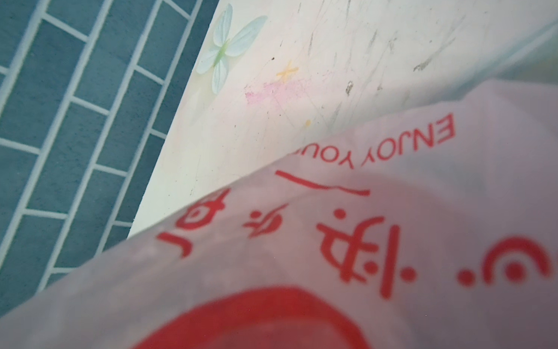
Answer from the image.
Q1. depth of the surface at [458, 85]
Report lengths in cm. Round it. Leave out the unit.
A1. 11

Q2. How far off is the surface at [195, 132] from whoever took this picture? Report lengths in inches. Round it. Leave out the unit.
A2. 11

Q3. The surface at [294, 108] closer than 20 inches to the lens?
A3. Yes.

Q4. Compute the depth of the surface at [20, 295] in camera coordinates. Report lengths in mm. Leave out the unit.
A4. 328

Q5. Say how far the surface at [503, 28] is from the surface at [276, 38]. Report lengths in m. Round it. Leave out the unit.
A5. 0.17

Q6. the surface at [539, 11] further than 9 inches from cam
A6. No.

